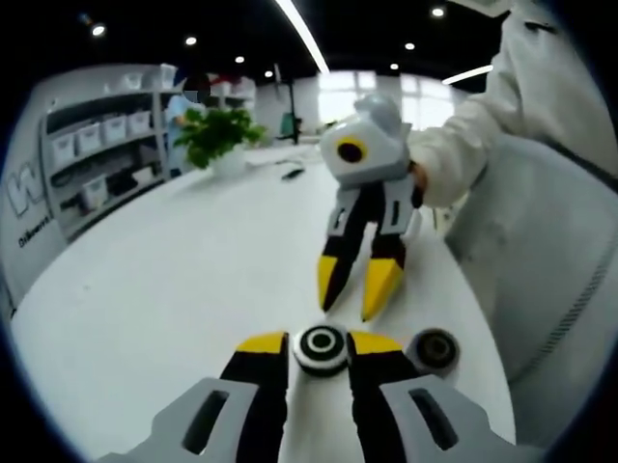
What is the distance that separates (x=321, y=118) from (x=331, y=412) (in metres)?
4.927

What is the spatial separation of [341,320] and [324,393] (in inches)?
2.68

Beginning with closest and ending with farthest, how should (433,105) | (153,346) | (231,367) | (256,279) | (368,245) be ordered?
(231,367)
(153,346)
(256,279)
(368,245)
(433,105)

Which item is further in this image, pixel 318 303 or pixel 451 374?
pixel 318 303

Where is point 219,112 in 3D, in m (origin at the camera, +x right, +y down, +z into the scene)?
(-0.338, -0.447, 0.588)

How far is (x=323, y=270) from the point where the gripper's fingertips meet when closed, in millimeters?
70

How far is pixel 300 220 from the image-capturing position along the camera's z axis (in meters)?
0.344

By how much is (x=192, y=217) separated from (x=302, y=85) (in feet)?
16.099

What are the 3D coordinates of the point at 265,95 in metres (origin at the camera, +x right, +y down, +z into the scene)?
(-1.131, -3.283, 3.909)

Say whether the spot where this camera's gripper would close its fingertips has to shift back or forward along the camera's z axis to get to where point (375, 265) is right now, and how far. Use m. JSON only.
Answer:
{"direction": "forward", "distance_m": 0.034}

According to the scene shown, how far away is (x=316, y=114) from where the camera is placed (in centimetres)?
411.2

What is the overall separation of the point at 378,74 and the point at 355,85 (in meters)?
0.638

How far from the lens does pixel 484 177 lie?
0.686ft

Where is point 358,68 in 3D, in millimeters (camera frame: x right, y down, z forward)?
(1056, -3916, 3512)

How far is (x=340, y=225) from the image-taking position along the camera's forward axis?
197mm

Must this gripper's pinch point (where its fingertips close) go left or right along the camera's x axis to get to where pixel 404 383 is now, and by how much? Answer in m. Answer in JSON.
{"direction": "right", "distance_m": 0.029}

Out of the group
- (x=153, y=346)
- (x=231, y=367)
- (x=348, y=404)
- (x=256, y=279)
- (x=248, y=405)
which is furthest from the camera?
(x=256, y=279)

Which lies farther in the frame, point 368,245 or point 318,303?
point 368,245

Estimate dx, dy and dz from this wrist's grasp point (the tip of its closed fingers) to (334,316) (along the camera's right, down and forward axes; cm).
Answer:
(1.5, 1.3, 5.5)

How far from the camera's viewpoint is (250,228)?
334mm

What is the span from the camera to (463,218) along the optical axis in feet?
0.797

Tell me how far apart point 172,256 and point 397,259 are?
0.315 metres

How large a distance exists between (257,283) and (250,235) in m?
0.115

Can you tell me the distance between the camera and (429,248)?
24.8 centimetres

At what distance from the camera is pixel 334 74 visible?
12.079 feet

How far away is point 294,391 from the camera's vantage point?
11.2 centimetres

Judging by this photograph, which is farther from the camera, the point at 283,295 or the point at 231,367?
the point at 283,295
